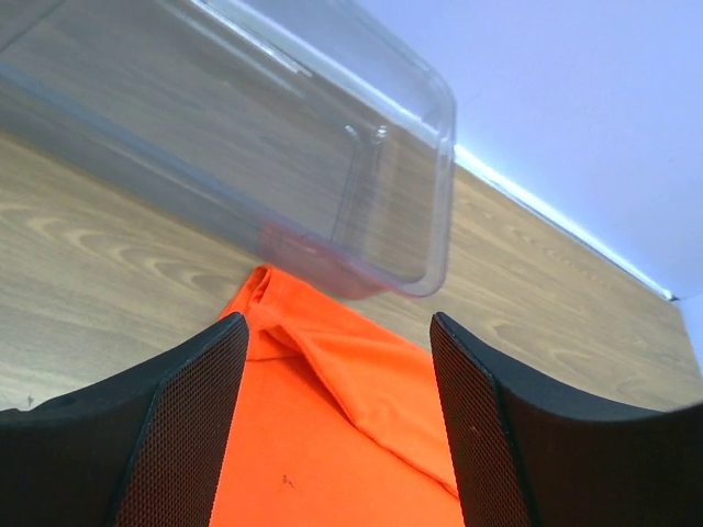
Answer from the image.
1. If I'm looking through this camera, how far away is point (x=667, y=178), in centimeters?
Roughly 64.1 cm.
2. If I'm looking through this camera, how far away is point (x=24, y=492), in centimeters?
Roughly 5.4 cm.
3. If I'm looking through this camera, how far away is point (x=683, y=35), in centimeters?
Roughly 48.1 cm.
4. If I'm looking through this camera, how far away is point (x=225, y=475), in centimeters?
Roughly 27.7 cm.
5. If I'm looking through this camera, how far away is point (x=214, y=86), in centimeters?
Roughly 41.2 cm.
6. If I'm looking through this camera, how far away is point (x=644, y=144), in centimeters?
Roughly 59.8 cm.
